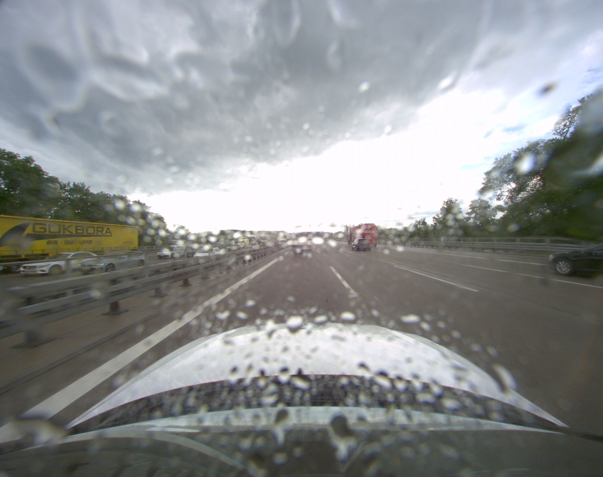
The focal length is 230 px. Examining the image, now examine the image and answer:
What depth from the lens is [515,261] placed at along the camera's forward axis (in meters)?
12.5

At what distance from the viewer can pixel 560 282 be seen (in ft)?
22.8

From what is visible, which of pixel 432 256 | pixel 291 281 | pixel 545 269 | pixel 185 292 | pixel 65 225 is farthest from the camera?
pixel 65 225

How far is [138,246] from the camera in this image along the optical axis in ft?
91.5

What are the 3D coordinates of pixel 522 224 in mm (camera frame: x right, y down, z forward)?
(24626, -1381, 25642)

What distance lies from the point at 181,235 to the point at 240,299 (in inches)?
3185

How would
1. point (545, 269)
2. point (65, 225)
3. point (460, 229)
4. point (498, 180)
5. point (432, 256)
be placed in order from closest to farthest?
point (545, 269)
point (432, 256)
point (65, 225)
point (498, 180)
point (460, 229)

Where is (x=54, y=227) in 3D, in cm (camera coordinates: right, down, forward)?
(-2098, -78, 1887)

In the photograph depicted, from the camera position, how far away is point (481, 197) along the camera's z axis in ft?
204

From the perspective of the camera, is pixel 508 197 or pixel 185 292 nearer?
pixel 185 292

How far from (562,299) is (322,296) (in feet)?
17.7

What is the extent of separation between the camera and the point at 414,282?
24.4 ft

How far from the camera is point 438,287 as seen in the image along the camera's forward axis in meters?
6.57

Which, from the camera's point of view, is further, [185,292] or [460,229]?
[460,229]

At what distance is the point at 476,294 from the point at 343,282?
11.7 feet

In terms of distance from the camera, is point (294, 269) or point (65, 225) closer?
point (294, 269)

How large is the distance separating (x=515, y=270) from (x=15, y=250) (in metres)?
30.5

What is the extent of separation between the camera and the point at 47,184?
33.7 m

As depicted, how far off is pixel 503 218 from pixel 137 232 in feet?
159

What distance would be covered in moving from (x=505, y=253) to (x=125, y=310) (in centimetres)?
2458

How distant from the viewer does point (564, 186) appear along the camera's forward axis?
18.3 metres

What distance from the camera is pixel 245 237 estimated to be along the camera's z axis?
62.0 metres

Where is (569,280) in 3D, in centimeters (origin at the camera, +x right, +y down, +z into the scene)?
(847, 137, 724)
